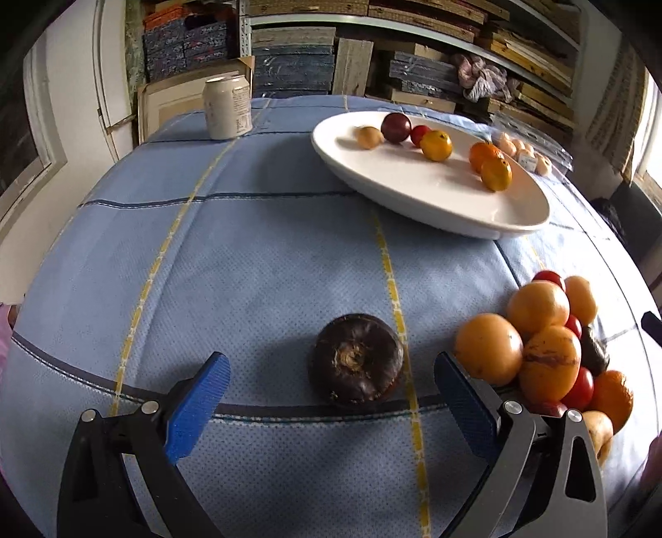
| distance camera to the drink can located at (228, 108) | 24.8 centimeters |
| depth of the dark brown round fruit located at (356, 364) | 10.0 centimeters |
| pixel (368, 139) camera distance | 24.8 centimeters |
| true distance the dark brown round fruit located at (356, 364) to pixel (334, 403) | 1.9 centimeters |
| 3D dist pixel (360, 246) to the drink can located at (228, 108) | 26.0 centimeters |
